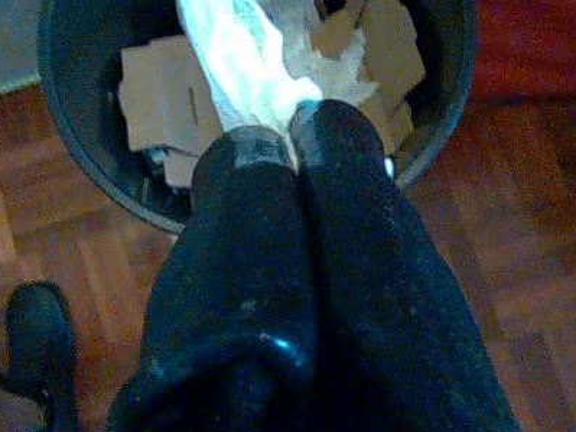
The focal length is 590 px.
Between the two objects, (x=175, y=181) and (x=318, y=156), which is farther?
(x=175, y=181)

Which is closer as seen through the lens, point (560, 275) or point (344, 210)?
point (344, 210)

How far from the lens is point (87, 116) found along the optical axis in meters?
0.423

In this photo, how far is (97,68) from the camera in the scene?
0.453m

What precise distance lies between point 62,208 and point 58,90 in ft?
1.028

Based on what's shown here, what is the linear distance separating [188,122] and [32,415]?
1.142 feet

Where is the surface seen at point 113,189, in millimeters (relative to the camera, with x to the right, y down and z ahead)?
(-115, -17, 378)

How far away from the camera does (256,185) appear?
6.8cm

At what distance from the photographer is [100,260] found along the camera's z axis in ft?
2.189

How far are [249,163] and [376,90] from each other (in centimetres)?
41.1

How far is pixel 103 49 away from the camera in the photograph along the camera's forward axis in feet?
1.509

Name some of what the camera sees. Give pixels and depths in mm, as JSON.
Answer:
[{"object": "parquet floor", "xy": [510, 273], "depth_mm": 657}, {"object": "white crumpled tissue", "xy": [223, 28], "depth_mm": 106}]

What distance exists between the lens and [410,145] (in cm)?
38.4

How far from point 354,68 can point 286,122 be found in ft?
1.343

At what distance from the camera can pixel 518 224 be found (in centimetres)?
65.8

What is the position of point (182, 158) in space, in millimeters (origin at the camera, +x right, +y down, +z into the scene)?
(-85, -46, 463)

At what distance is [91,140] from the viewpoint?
16.11 inches

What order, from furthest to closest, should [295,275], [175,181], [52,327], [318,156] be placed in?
[52,327] → [175,181] → [318,156] → [295,275]
